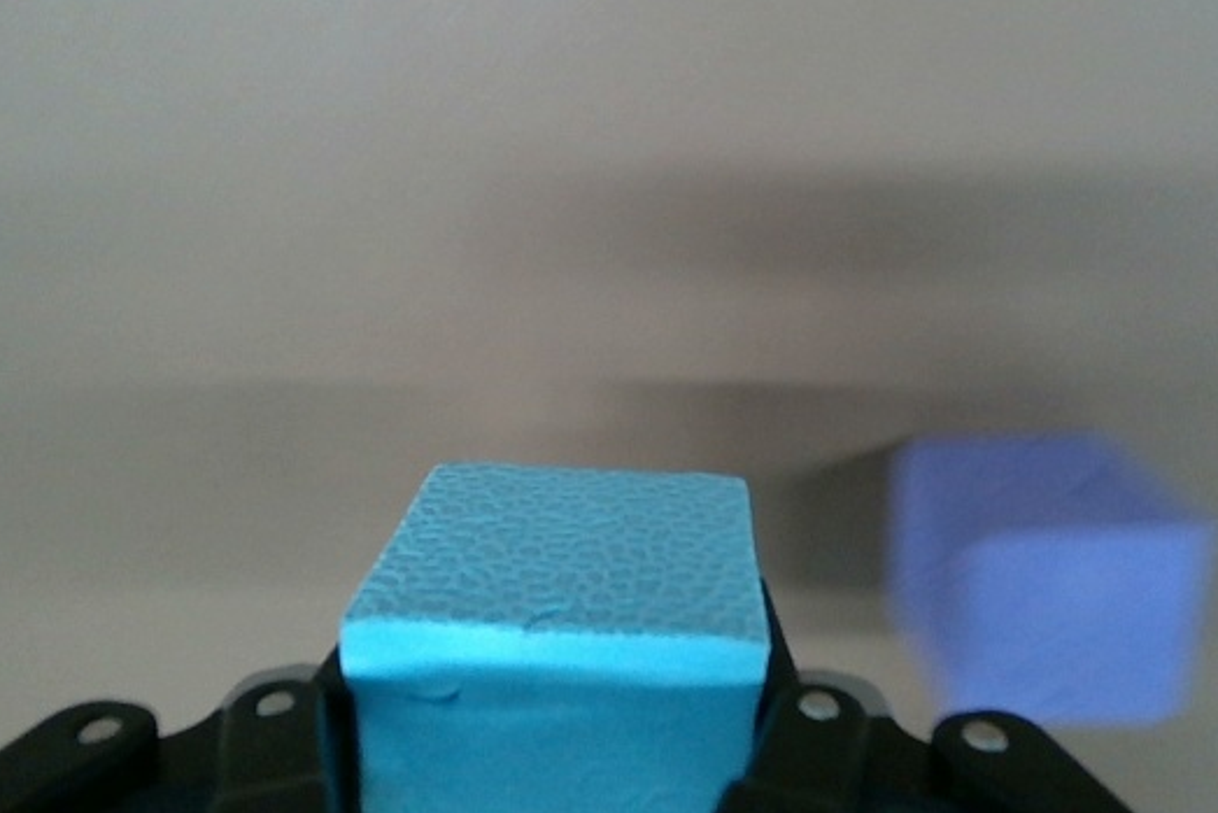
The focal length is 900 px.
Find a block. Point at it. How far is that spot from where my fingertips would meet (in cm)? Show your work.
Where the fingertips would meet: pixel (580, 623), depth: about 16.4 cm
Block: pixel (553, 641), depth: about 11.9 cm
Forward = object depth - fingertip depth = 11.9 - 16.4 = -4.5 cm
Right of the fingertips: about -0.1 cm
Down from the fingertips: about -1.4 cm
Distance = sqrt(forward^2 + right^2 + down^2) = sqrt((-4.5)^2 + (-0.1)^2 + (-1.4)^2) = 4.7 cm
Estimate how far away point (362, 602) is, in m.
0.12
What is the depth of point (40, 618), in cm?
31.4
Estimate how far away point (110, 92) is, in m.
0.26
